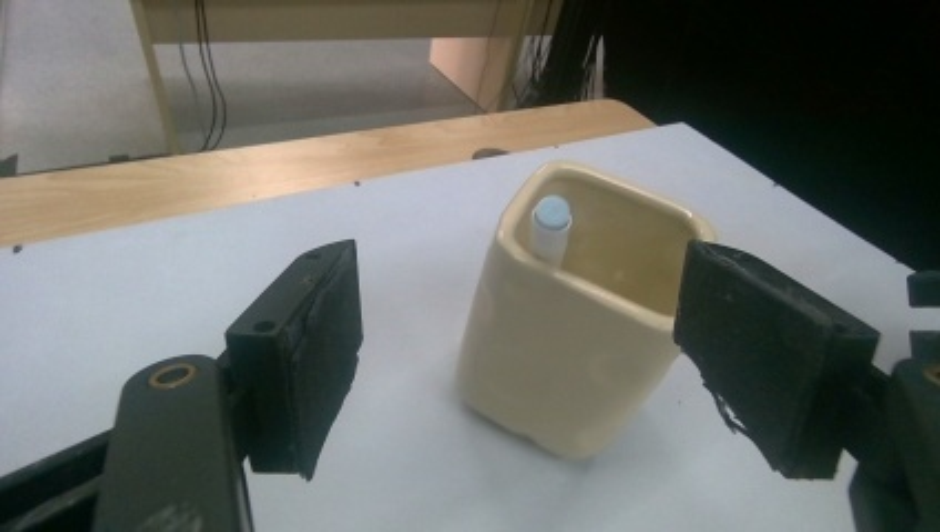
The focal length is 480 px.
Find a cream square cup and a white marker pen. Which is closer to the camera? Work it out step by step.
Cream square cup: at (568, 351), depth: about 18.1 cm
White marker pen: at (553, 211), depth: about 14.7 cm
Compare the depths: 14.7 < 18.1
Answer: white marker pen
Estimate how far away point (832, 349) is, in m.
0.066
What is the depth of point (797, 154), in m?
0.979
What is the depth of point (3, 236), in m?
0.295
